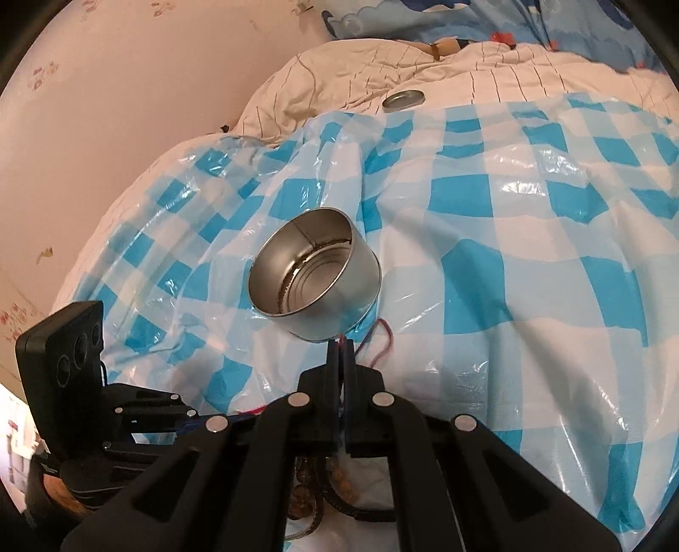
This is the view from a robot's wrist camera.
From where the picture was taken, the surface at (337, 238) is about 232 mm away.
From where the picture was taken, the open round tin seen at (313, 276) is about 237 mm away.
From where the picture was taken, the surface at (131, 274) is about 315 mm away.
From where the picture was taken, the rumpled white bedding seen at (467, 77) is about 410 mm away.
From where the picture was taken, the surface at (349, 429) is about 69 mm away.
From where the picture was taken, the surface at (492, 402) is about 112 mm away.
